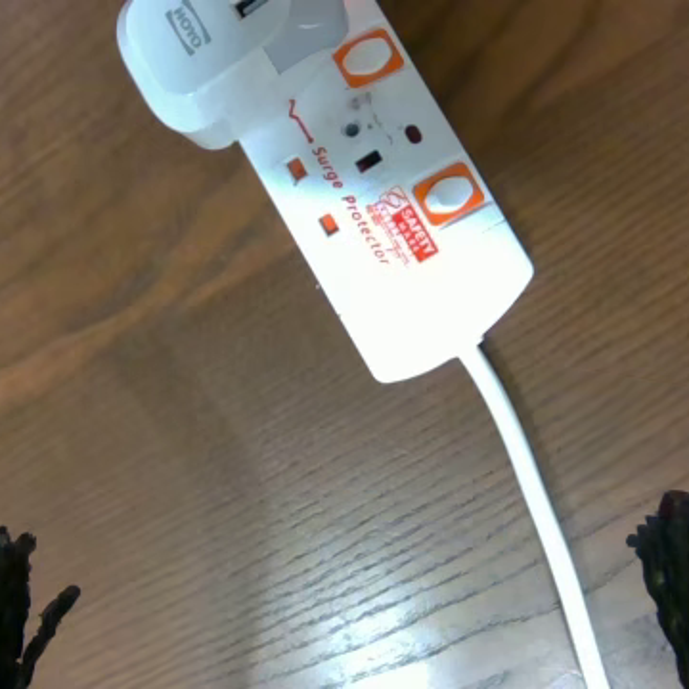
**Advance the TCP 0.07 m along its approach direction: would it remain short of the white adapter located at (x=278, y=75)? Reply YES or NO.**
YES.

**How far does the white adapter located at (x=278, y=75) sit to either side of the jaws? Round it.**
About 0.01 m to the left.

